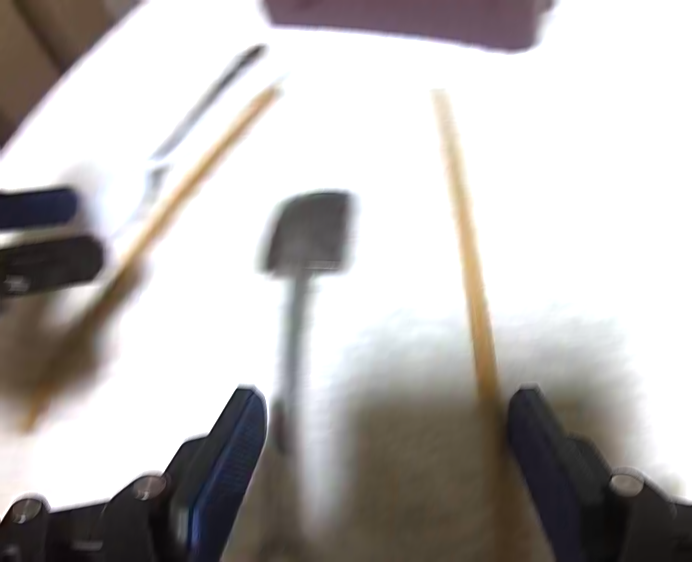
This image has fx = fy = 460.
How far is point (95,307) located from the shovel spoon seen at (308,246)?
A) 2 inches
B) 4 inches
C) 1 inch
B
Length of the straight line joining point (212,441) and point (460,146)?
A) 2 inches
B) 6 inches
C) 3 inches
B
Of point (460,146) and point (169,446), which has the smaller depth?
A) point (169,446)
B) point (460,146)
A
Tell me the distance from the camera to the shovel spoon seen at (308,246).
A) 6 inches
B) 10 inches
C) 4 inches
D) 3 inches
A
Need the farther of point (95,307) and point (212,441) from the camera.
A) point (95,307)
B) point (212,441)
A
